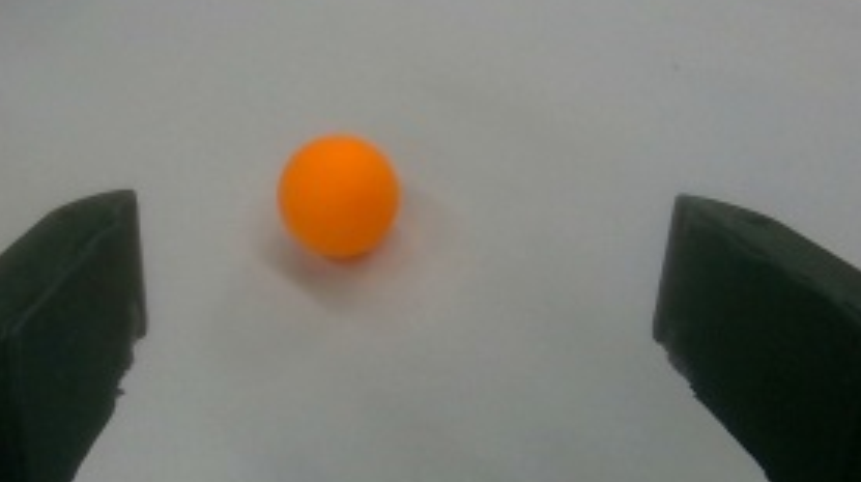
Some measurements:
ball visible ... Yep
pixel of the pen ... No pen in view
